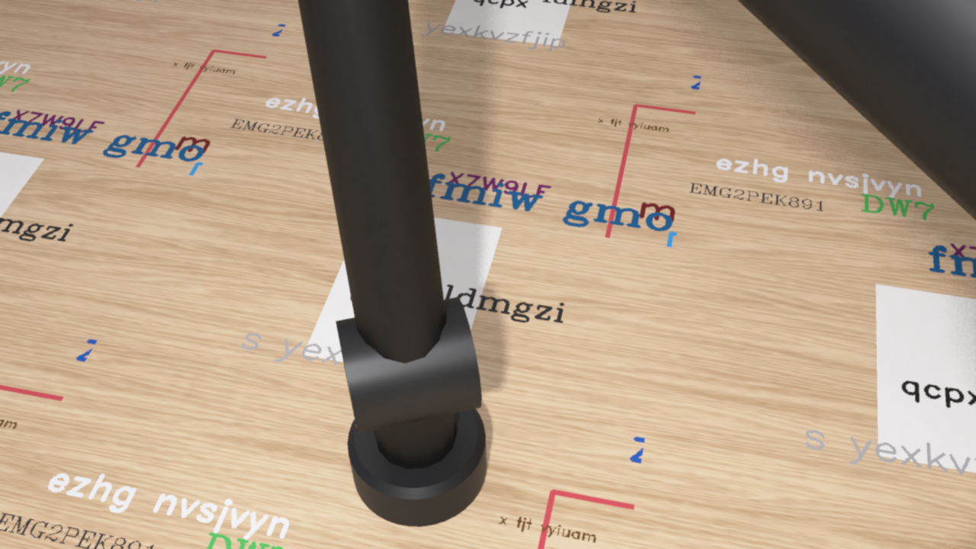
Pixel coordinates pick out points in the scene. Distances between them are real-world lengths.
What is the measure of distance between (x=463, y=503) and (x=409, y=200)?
0.610ft

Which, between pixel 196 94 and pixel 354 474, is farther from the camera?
pixel 196 94

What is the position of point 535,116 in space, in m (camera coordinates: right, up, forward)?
(0.034, 0.113, 0.777)

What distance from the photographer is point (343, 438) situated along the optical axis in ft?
1.956

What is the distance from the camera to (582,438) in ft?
1.947

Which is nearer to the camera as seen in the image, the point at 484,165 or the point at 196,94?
the point at 484,165

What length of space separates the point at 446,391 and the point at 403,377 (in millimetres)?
21

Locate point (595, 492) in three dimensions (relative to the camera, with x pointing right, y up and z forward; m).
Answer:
(0.056, -0.115, 0.571)

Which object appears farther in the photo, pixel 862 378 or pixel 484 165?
pixel 484 165

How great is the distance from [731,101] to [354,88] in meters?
0.441

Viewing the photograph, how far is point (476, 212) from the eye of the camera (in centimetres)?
71.3

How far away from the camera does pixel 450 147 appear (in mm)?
756

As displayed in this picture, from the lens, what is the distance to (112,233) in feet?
2.312

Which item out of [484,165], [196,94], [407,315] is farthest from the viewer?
[196,94]

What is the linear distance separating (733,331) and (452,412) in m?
0.214

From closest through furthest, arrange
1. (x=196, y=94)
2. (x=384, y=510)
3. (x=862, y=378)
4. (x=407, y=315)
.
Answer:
(x=407, y=315) → (x=384, y=510) → (x=862, y=378) → (x=196, y=94)

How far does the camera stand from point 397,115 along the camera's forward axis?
0.422m

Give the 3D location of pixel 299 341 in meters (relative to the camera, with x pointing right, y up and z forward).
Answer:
(-0.112, -0.039, 0.642)

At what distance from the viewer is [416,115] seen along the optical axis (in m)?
0.432

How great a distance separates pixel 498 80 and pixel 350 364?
0.378 m

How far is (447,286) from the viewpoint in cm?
66.9

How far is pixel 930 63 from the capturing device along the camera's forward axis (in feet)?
0.589

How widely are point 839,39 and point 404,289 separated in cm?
29.2
